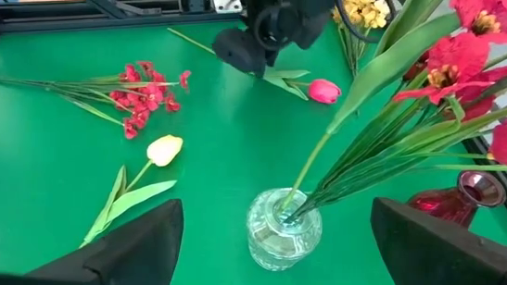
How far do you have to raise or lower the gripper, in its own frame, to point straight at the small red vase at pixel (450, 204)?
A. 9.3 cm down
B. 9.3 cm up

A.

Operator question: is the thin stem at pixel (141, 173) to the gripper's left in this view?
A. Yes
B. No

A.

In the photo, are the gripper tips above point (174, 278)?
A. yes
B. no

A.

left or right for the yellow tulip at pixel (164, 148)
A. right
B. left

B.

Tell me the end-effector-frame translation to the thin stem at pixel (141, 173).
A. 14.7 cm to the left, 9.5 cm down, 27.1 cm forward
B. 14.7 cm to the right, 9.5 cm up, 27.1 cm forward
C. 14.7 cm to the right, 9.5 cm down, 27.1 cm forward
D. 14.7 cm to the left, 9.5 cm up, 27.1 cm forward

A.

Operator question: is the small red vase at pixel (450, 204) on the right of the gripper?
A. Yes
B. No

A.

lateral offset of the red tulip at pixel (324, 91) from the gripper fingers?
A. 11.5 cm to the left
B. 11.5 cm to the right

B.

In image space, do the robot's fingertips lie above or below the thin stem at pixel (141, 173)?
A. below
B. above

A.

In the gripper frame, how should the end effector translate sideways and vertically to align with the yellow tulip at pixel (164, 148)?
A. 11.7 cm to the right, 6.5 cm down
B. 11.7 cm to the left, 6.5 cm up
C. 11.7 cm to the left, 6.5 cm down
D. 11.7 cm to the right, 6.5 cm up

C.

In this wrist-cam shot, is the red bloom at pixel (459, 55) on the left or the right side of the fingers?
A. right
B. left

A.

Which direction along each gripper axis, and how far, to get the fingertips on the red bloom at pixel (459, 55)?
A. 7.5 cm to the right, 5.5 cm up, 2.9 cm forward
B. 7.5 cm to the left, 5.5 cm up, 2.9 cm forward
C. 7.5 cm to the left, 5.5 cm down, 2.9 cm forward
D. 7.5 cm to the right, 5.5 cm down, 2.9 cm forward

A.

